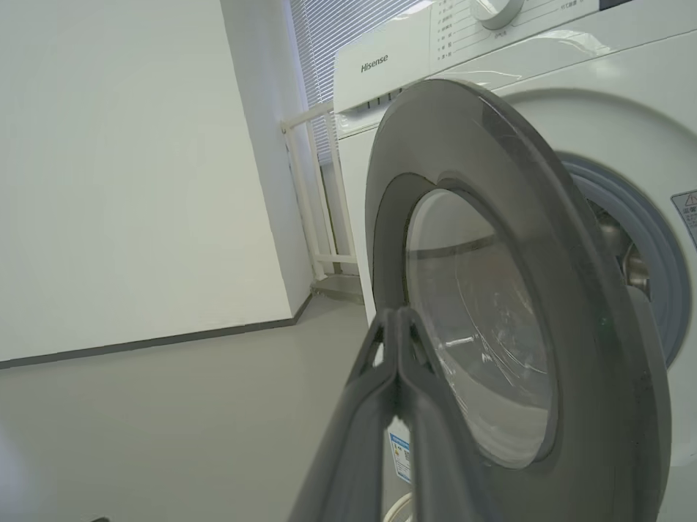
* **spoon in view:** NO
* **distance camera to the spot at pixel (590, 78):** 0.3 metres
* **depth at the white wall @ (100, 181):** 1.6 metres
